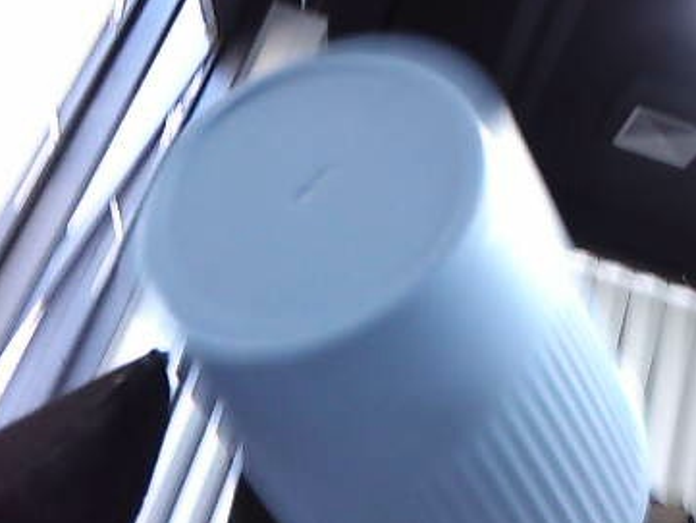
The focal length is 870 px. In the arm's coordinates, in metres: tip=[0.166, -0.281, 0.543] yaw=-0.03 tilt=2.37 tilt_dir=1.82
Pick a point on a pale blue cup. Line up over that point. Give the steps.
Pale blue cup: at (355, 242)
Where the gripper would land: (439, 469)
Error right in the picture ~ -0.017 m
Error up in the picture ~ -0.025 m, after correcting for the viewing angle (in raw pixels, the point is above the landing spot)
Picture right, in the arm's axes = (cos(yaw), sin(yaw)) = (cos(-0.03), sin(-0.03)) = (1.000, -0.030)
Picture up, in the arm's axes = (-sin(yaw), cos(yaw)) = (0.030, 1.000)
Move = error right * picture right + error up * picture up = -0.017 * (1.000, -0.030) + (-0.025) * (0.030, 1.000) = (-0.018, -0.024) m
New position = tip + move = (0.166, -0.281) + (-0.018, -0.024) = (0.148, -0.305) m
Distance to move = sqrt((-0.018)**2 + (-0.024)**2) = 0.030 m
Lined up already (within 0.02 m)? 0.030 >= 0.02, so no
